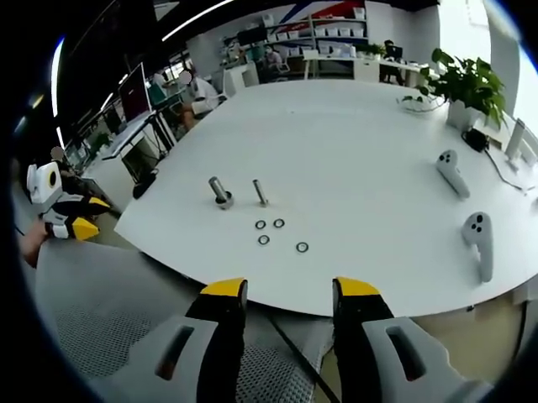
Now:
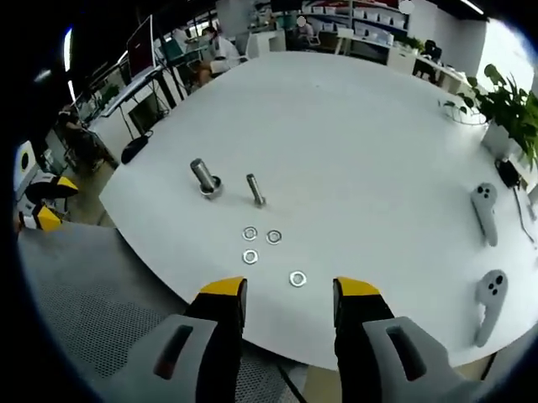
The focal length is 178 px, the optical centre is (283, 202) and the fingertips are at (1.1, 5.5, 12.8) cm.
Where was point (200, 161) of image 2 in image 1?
[216, 178]
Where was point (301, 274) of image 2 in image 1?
[305, 243]
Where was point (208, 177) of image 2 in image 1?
[222, 191]
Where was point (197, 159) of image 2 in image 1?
[214, 177]
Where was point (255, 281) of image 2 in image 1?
[269, 257]
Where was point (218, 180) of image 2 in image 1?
[229, 193]
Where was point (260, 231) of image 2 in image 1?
[267, 222]
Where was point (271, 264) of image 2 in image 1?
[280, 242]
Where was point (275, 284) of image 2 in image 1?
[285, 255]
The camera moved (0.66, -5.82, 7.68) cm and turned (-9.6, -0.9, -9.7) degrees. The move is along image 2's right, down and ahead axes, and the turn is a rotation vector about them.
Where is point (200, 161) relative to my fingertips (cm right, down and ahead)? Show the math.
Match in image 1: (216, 178)
Lens distortion: small
With the camera's turn undone = (216, 178) rotated by (9.6, 0.9, 9.7) degrees = (224, 136)
Parallax in y = 136 - 161 = -25 px
Pixels from centre = 136 - 202 = -66 px
Depth = (focal length * move down - pixels from centre * move ahead) / parallax = (178 * (-5.82) - (-66) * 7.68) / (-25) = (-1035.96 - (-506.88)) / (-25) = -529.08 / (-25) = 21.2 cm
Right of the camera ~ -10.8 cm
Down from the camera ~ -5.4 cm
From the fingertips = (right, down, depth) - fingertips = (-10.8, -5.4, 21.2) - (1.1, 5.5, 12.8) = (-11.9, -10.9, 8.4) cm
Between the fingers? no
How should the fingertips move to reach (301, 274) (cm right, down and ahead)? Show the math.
Match in image 1: (305, 243)
Lens distortion: small
With the camera's turn undone = (305, 243) rotated by (9.6, 0.9, 9.7) degrees = (303, 216)
Parallax in y = 216 - 274 = -58 px
Pixels from centre = 216 - 202 = 14 px
Depth = (focal length * move down - pixels from centre * move ahead) / parallax = (178 * (-5.82) - 14 * 7.68) / (-58) = (-1035.96 - 107.52) / (-58) = -1143.48 / (-58) = 19.7 cm
Right of the camera ~ 2.1 cm
Down from the camera ~ 8.5 cm
From the fingertips = (right, down, depth) - fingertips = (2.1, 8.5, 19.7) - (1.1, 5.5, 12.8) = (1.0, 3.0, 6.9) cm
Between the fingers? no
